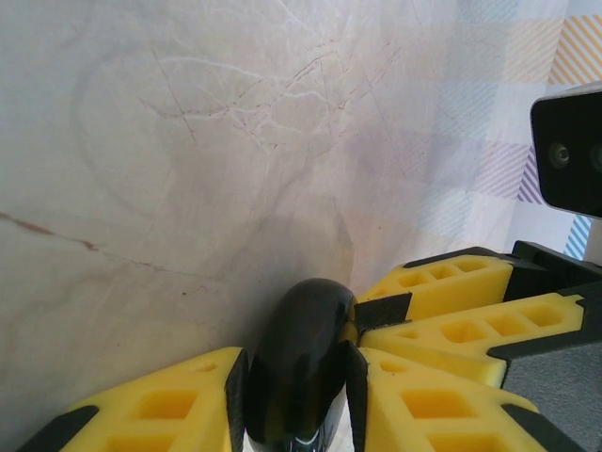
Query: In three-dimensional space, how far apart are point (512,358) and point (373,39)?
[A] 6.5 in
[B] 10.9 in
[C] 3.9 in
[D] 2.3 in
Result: [C] 3.9 in
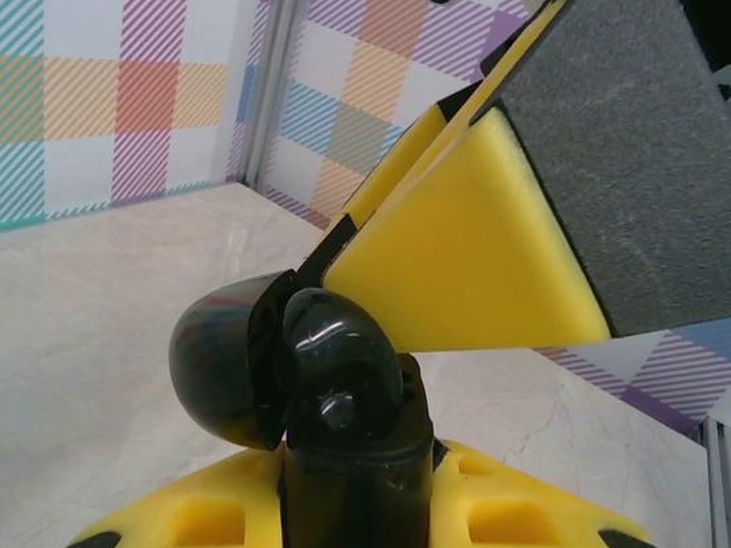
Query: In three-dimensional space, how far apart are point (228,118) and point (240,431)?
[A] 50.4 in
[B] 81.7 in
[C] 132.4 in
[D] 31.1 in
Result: [D] 31.1 in
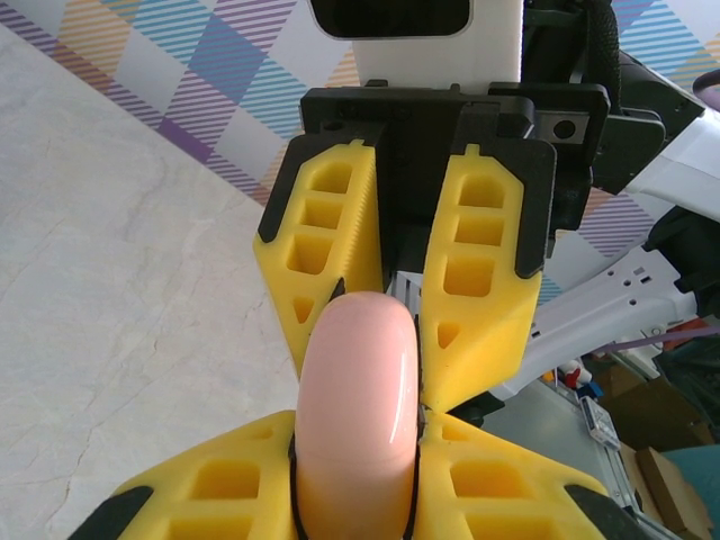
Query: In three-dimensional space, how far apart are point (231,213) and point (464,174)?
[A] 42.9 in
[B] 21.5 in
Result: [B] 21.5 in
